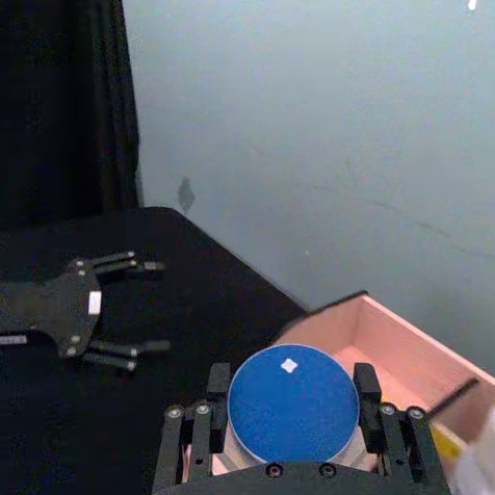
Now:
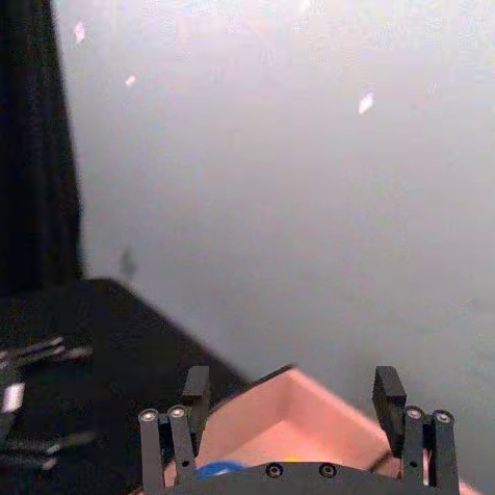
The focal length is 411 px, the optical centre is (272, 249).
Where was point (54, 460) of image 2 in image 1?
[136, 362]
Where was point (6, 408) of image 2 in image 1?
[89, 311]
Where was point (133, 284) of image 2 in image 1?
[190, 213]
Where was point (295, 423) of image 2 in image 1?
[365, 349]
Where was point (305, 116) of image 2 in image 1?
[394, 22]
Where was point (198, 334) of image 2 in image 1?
[256, 264]
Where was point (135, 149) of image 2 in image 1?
[197, 71]
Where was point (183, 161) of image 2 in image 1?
[249, 82]
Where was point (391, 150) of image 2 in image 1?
out of view
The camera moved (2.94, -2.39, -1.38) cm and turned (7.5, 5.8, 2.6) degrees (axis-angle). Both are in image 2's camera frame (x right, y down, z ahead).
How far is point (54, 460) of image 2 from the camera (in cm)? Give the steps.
In image 1: (136, 362)
Lens distortion: small
With the camera's turn undone = (136, 362) rotated by (-7.5, -5.8, -2.6) degrees = (87, 436)
Disparity in x = 87 - 54 = 33 px
Pixels from centre = 87 - 272 = -185 px
Depth = (focal length * move right - pixels from centre * move ahead) / disparity = (411 * 2.94 - (-185) * (-1.38)) / 33 = (1208.34 - 255.3) / 33 = 953.04 / 33 = 28.9 cm
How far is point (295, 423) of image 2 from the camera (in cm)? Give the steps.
In image 1: (365, 349)
Lens distortion: small
With the camera's turn undone = (365, 349) rotated by (-7.5, -5.8, -2.6) degrees = (331, 402)
Disparity in x = 331 - 295 = 36 px
Pixels from centre = 331 - 272 = 59 px
Depth = (focal length * move right - pixels from centre * move ahead) / disparity = (411 * 2.94 - 59 * (-1.38)) / 36 = (1208.34 - (-81.42)) / 36 = 1289.76 / 36 = 35.8 cm
